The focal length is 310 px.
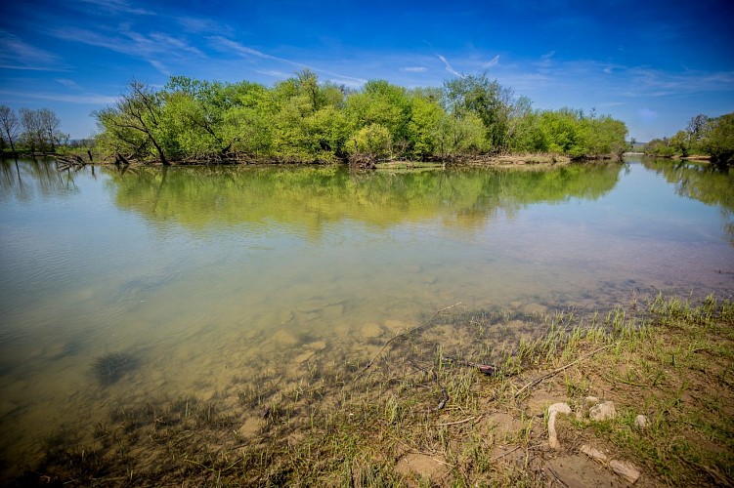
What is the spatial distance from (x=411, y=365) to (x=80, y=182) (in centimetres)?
3815

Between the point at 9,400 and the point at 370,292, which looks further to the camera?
the point at 370,292

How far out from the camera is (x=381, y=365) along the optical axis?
5484mm

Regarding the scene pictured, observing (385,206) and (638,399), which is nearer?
(638,399)

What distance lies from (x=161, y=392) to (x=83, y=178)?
40212 mm

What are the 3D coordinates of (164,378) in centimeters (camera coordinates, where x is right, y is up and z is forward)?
(-340, -226, 522)

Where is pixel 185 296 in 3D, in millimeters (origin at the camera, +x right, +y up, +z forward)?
(-4700, -1352, 8031)

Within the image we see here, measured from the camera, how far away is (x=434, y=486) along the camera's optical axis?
10.8 ft

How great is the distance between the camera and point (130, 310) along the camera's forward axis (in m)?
7.30

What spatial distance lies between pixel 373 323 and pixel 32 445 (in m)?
5.33

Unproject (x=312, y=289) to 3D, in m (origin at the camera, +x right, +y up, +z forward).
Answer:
(-1.49, -1.24, 8.45)

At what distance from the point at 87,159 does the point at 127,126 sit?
684 inches

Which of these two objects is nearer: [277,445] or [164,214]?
[277,445]

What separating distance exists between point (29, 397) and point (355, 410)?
4.99m

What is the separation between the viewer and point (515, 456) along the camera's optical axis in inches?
140

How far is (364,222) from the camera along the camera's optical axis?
1587 cm

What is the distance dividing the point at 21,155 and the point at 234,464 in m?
107

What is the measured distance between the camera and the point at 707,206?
72.0ft

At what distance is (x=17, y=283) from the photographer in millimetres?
8352

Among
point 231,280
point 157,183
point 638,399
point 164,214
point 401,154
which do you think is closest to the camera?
point 638,399

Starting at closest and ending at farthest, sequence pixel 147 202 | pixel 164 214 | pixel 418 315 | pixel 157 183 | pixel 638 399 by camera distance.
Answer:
pixel 638 399
pixel 418 315
pixel 164 214
pixel 147 202
pixel 157 183

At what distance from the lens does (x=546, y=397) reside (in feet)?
14.9

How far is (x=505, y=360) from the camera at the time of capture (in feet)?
18.5
